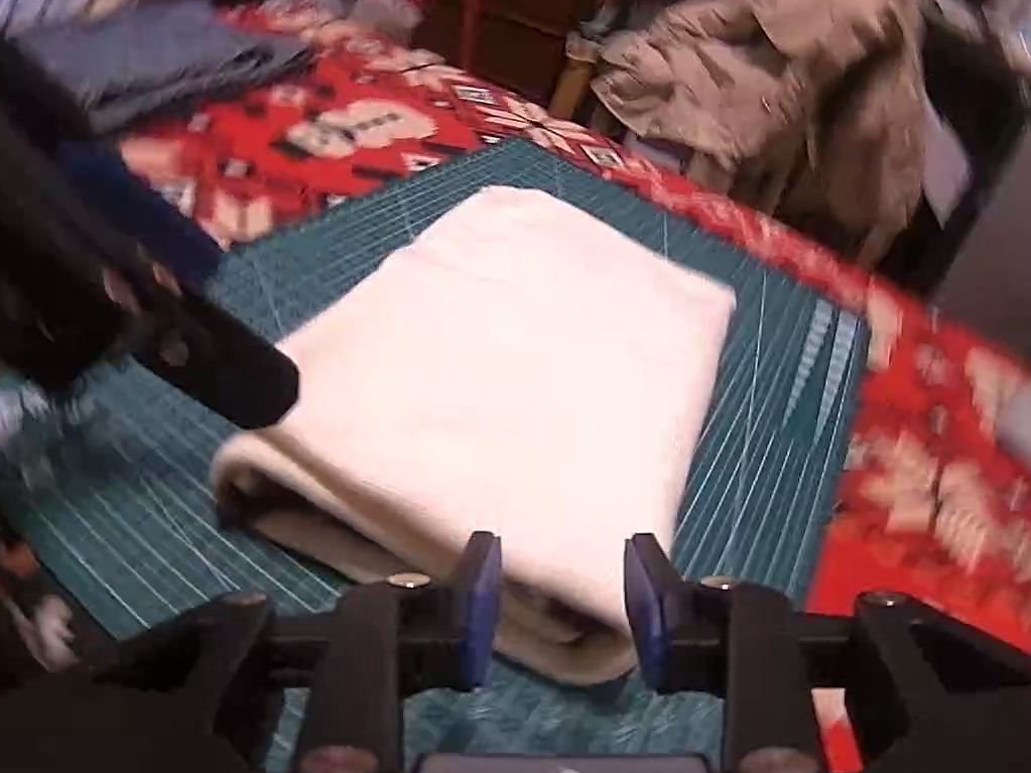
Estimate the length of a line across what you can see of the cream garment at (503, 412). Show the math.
Physical size ~ 13.5 cm
Edges: (314, 319), (680, 500)
Size in the image = sqrt((680 - 314)**2 + (500 - 319)**2) = 408 px
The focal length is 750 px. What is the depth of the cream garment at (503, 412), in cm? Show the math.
Depth = focal length * physical size / size in the image = 750 * 13.5 / 408 = 24.8 cm
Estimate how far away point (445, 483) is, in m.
0.205
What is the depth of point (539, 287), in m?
0.301
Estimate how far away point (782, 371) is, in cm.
41.0
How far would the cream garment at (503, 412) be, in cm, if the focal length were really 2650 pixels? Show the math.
Depth = focal length * physical size / size in the image = 2650 * 13.5 / 408 = 87.7 cm
